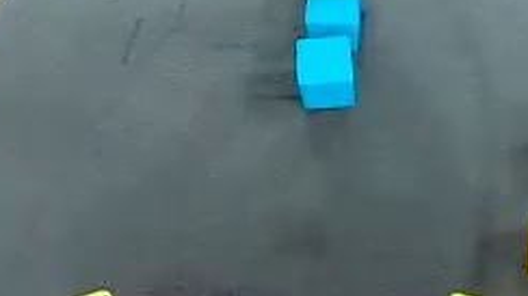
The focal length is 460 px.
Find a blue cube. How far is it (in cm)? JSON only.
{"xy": [323, 59], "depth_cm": 24.9}
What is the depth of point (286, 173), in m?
0.258
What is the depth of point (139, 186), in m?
0.269
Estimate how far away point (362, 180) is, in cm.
24.8
